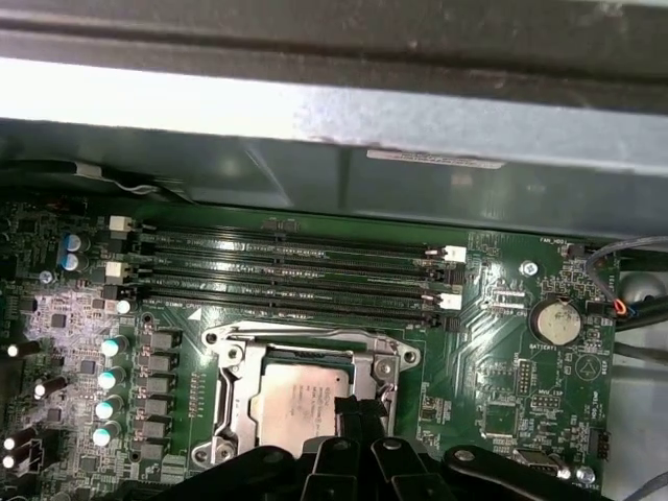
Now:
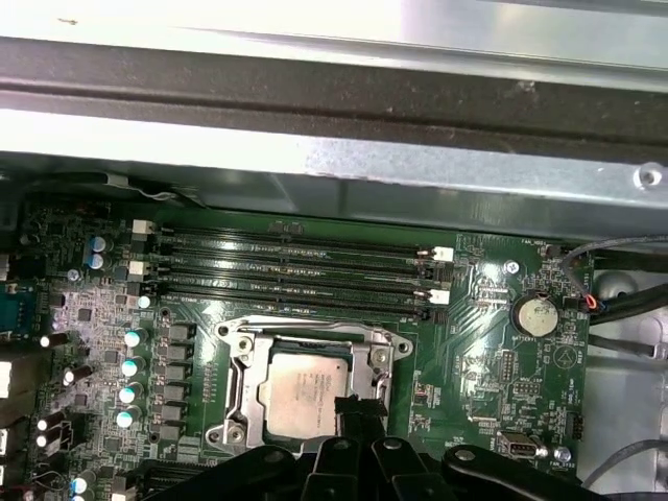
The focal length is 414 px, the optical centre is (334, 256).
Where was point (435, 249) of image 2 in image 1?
[446, 249]
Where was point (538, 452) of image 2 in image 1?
[559, 474]
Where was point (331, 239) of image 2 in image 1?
[330, 237]
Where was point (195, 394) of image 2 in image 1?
[180, 408]
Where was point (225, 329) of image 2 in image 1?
[214, 336]
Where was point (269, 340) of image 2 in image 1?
[262, 349]
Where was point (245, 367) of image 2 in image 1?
[236, 379]
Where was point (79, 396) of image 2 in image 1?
[53, 410]
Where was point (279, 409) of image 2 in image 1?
[272, 425]
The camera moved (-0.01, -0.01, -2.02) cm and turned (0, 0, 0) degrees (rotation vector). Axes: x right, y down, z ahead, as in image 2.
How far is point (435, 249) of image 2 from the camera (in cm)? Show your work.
In image 1: (446, 249)
Lens distortion: small
With the camera's turn undone = (446, 249) rotated by (0, 0, 0) degrees = (446, 249)
Shift in x = 446 - 435 = 11 px
Pixels from centre = 446 - 334 = 112 px
Depth = (focal length · move right - pixels from centre · move ahead) / shift = (414 · (-0.01) - 112 · (-2.02)) / 11 = (-4.14 - (-226.24)) / 11 = 222.1 / 11 = 20.2 cm
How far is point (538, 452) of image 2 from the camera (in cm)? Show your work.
In image 1: (559, 474)
Lens distortion: small
With the camera's turn undone = (559, 474) rotated by (0, 0, 0) degrees = (559, 474)
Shift in y = 474 - 452 = 22 px
Pixels from centre = 474 - 256 = 218 px
Depth = (focal length · move down - pixels from centre · move ahead) / shift = (414 · (-0.01) - 218 · (-2.02)) / 22 = (-4.14 - (-440.36)) / 22 = 436.22 / 22 = 19.8 cm
